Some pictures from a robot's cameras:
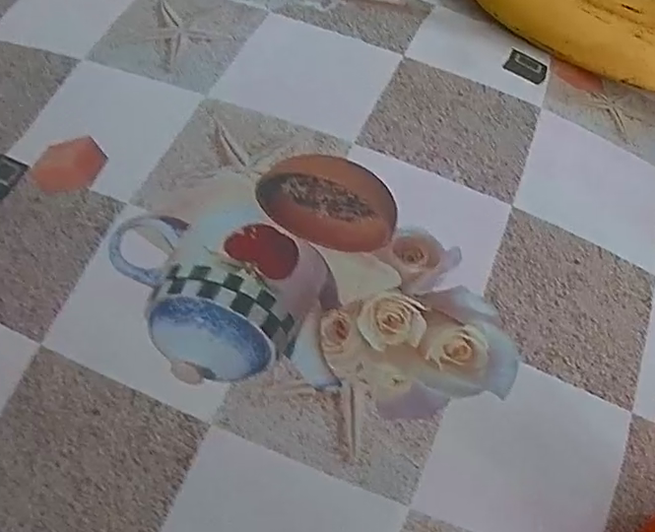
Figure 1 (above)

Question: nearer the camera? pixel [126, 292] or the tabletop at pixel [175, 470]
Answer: tabletop at pixel [175, 470]

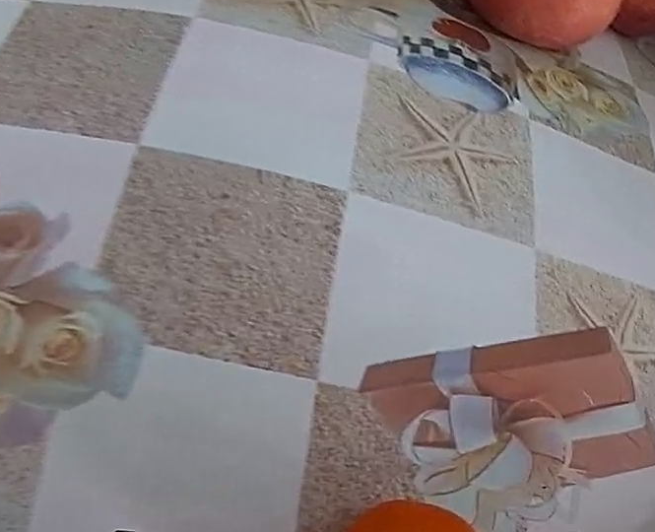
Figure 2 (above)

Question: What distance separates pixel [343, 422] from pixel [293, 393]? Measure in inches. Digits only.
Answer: 0.6

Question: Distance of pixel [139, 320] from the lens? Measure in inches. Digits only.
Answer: 6.1

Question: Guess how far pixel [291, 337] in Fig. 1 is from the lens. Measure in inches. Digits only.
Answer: 7.6

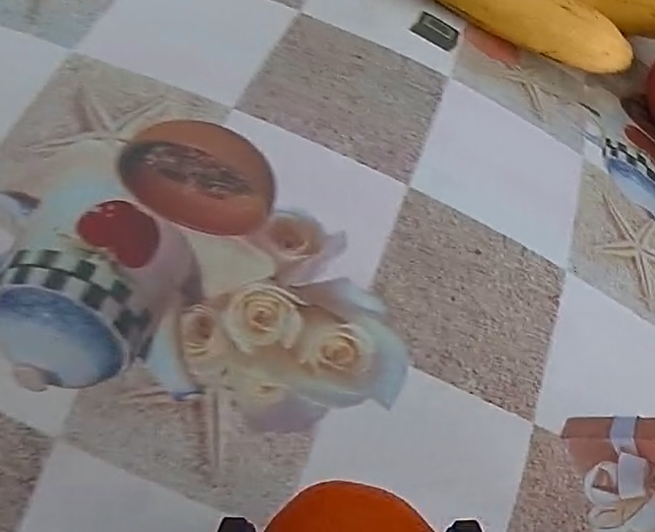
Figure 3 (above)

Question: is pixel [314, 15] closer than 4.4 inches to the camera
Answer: No

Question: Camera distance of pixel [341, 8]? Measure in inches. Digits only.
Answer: 9.5

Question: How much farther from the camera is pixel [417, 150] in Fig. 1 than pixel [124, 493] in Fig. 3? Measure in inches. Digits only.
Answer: 3.7

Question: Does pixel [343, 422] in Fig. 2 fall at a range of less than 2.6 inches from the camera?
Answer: No

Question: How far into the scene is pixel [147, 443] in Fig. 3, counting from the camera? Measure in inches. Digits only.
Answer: 5.9

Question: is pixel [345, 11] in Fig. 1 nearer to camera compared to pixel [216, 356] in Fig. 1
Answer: No

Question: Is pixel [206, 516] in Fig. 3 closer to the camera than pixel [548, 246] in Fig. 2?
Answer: Yes

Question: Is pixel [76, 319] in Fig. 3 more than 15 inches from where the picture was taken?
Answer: No

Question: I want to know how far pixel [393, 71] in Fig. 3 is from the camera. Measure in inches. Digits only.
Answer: 9.1

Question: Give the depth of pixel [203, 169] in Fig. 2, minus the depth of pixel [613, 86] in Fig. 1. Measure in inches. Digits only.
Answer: -4.0

